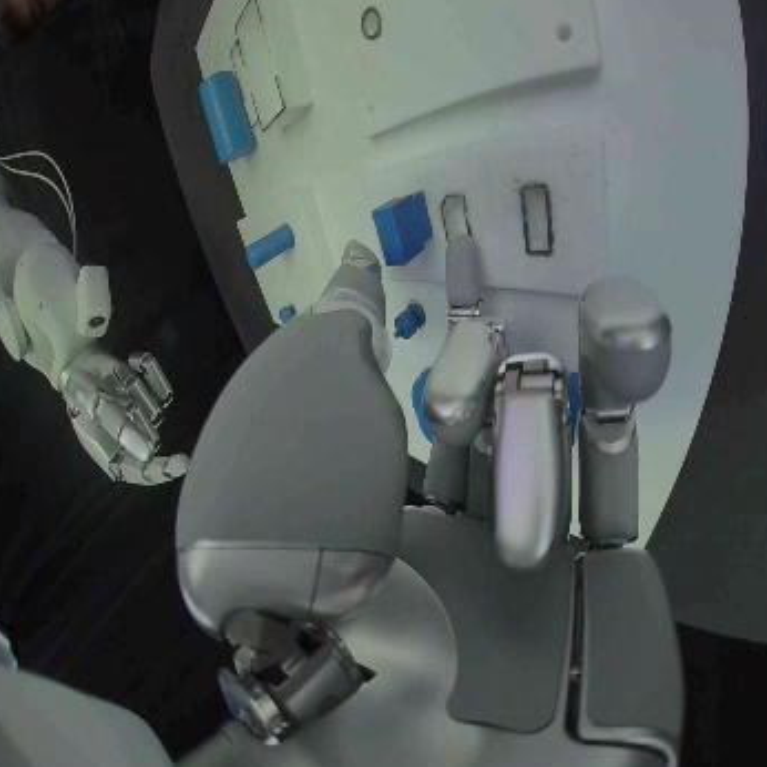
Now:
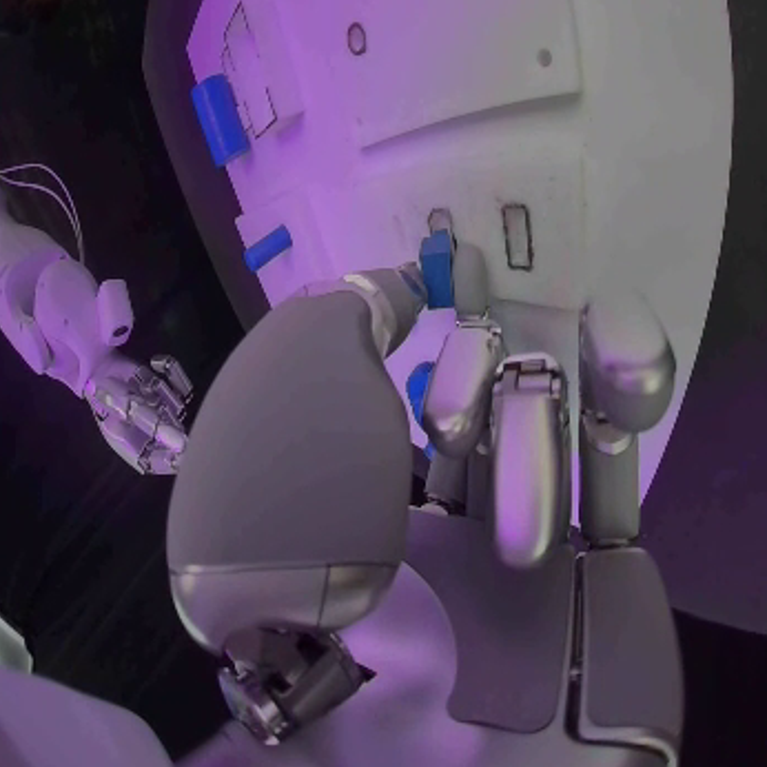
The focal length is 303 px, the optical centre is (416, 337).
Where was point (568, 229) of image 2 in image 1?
[589, 208]
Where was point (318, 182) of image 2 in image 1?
[324, 178]
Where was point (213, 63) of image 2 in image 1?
[222, 58]
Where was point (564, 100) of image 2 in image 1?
[583, 75]
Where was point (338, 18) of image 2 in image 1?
[352, 5]
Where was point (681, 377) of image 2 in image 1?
[705, 367]
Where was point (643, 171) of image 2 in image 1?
[664, 146]
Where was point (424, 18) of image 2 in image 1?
out of view
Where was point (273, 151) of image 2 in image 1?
[279, 148]
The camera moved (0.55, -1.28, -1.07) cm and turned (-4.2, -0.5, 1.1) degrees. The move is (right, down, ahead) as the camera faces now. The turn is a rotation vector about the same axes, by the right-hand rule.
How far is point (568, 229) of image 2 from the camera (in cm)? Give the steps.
In image 1: (589, 208)
Lens distortion: too large to triangulate
Depth by eye ≈ 10.0 cm
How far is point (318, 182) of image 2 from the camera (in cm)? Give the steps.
In image 1: (324, 178)
Lens distortion: too large to triangulate
Depth by eye ≈ 19.0 cm
